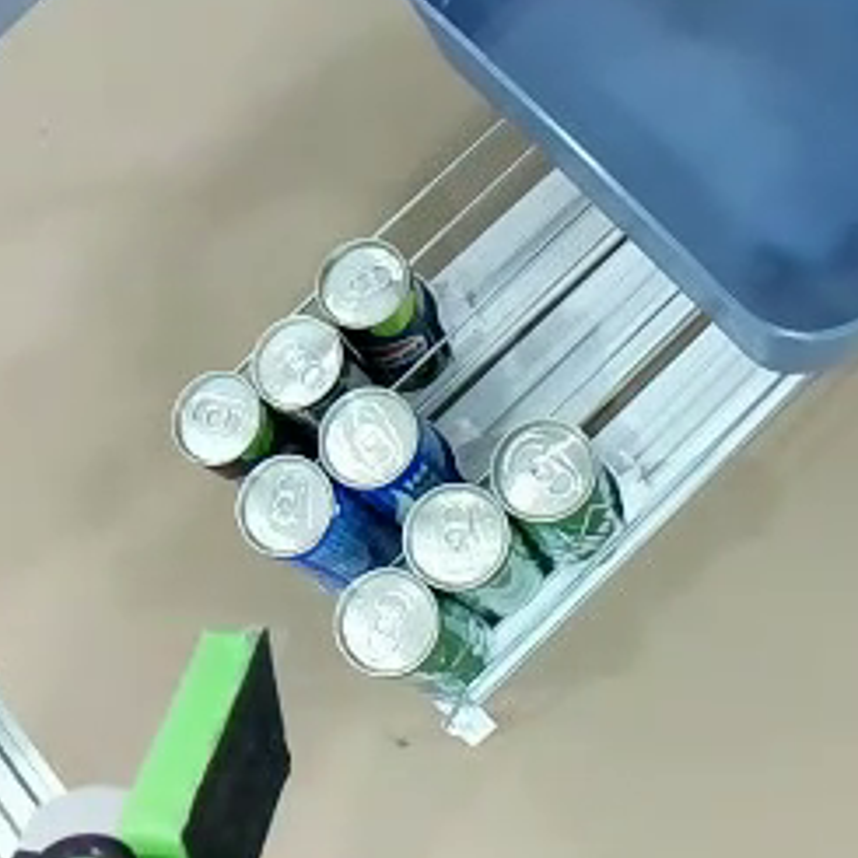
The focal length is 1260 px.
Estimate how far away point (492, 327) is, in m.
0.773
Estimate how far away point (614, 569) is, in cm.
71.6
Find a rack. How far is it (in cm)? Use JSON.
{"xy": [565, 323], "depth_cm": 76.7}
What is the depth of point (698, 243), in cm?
55.6
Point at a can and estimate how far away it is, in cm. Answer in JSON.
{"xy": [400, 628], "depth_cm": 57.8}
